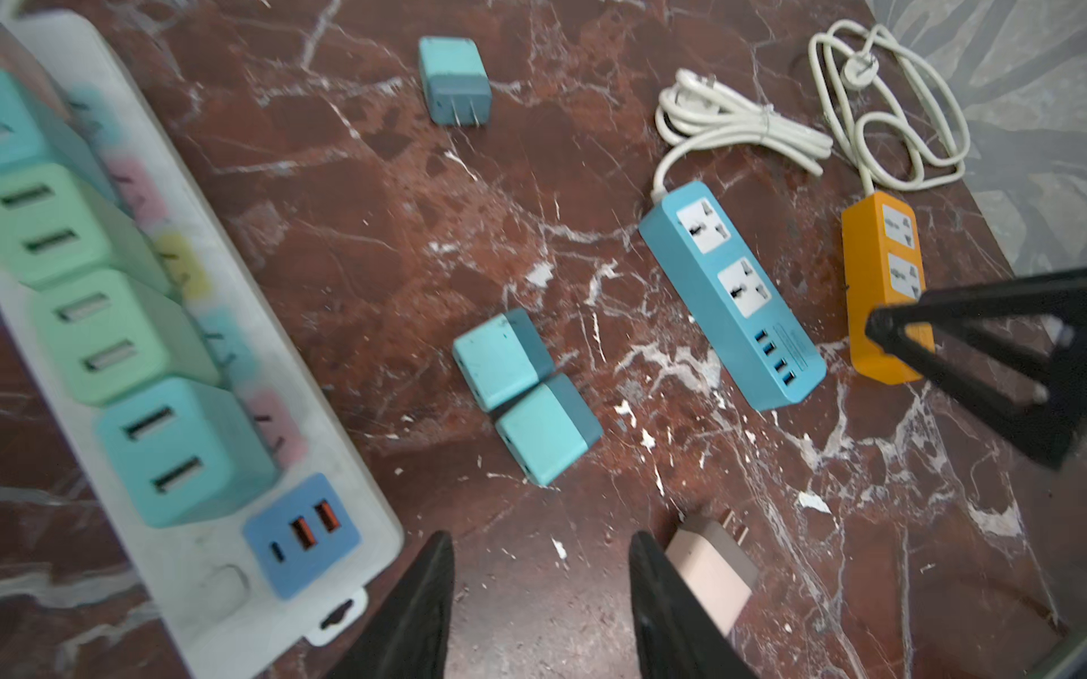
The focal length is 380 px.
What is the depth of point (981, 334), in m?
0.216
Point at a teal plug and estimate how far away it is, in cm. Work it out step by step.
Location: (450, 64)
Edge pixels: (422, 82), (488, 79)
Size in pixels = sqrt((488 - 422)^2 + (82 - 79)^2) = 66 px
Real size: about 4.3 cm
Depth = focal length * real size / size in pixels = 380 * 4.3 / 66 = 24.8 cm
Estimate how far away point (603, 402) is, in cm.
24.7
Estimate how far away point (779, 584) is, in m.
0.246
